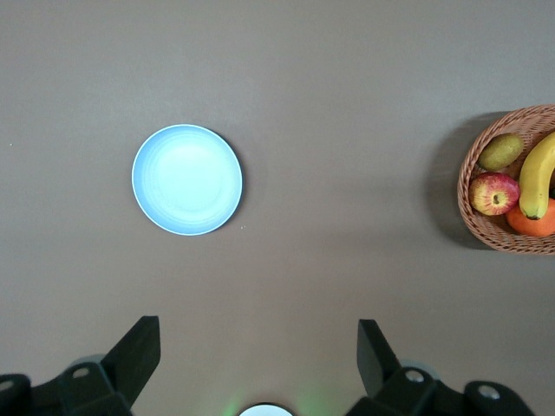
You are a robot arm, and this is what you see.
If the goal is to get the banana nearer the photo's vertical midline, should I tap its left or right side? right
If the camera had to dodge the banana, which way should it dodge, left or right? left
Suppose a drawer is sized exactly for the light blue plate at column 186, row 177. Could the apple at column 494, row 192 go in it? yes
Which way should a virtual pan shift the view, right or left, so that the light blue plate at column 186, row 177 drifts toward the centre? left
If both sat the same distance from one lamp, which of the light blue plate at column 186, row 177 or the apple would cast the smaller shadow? the apple
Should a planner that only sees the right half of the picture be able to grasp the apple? yes
